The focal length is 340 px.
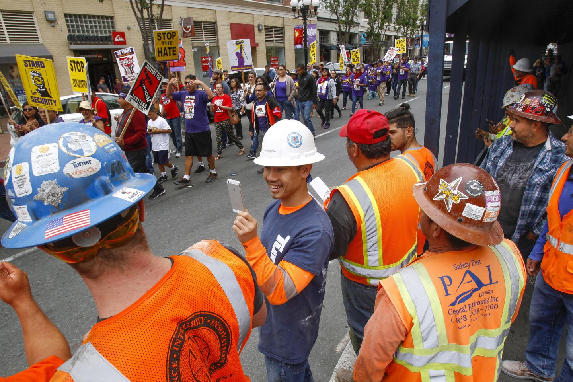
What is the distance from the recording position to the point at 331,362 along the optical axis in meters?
2.72

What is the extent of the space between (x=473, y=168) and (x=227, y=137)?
9.45 metres

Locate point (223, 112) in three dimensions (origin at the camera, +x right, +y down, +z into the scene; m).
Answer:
(-1.62, -2.01, 8.59)

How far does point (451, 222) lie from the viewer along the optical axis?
1389 millimetres

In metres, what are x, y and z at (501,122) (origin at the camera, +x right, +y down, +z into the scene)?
(2.47, -0.78, 3.88)

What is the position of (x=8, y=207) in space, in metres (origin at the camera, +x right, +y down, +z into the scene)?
(-3.92, 0.23, 4.77)

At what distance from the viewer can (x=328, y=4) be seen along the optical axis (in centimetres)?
3088

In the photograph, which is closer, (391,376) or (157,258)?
(157,258)

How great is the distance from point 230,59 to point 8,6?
10970 mm

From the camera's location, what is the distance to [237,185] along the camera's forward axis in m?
1.53

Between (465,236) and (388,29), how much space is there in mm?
51271

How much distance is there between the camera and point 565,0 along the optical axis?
364 centimetres

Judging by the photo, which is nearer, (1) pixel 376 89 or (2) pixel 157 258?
(2) pixel 157 258

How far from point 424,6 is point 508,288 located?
45944 millimetres

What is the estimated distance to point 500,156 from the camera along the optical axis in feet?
9.87

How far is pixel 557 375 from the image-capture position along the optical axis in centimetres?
250

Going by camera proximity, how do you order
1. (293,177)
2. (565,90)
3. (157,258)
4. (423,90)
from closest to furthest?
(157,258)
(293,177)
(565,90)
(423,90)

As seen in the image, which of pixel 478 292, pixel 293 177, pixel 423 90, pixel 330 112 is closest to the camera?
pixel 478 292

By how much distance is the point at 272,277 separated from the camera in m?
1.50

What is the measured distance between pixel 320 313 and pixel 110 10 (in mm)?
21347

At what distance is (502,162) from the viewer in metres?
2.95

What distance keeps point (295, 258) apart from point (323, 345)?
1615 mm

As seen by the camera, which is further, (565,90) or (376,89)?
(376,89)
